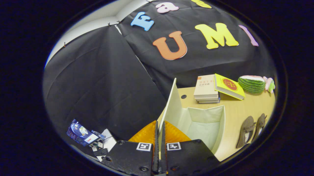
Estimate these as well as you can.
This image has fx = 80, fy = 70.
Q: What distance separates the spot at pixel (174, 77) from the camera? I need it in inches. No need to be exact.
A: 34 inches
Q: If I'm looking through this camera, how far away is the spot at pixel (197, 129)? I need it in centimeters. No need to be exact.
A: 36 centimeters
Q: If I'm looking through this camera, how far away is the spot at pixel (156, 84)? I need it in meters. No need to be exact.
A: 1.06 meters
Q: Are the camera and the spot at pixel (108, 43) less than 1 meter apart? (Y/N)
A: Y
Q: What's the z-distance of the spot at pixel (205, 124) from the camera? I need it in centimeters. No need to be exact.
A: 36 centimeters
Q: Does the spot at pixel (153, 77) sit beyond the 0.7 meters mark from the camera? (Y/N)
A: Y
